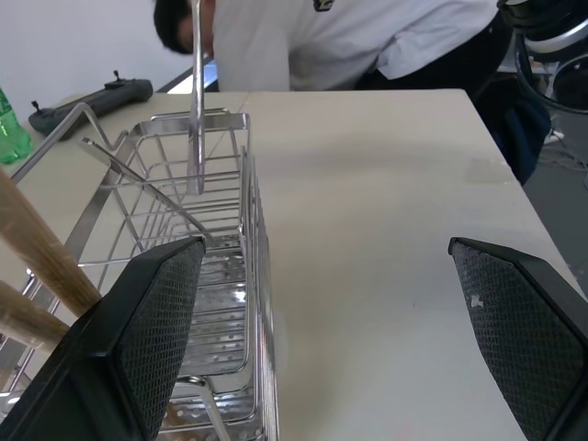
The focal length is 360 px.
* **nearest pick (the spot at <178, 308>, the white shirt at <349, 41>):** the spot at <178, 308>
